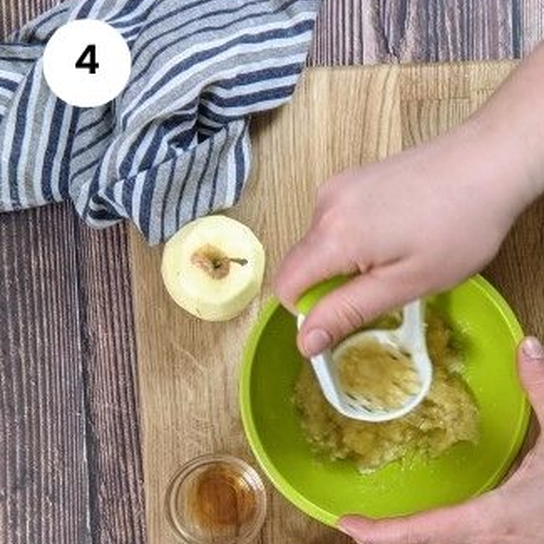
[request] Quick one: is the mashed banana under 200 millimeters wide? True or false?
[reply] True
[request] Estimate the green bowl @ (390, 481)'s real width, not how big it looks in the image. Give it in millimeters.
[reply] 171 millimeters
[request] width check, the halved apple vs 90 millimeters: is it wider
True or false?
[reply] False
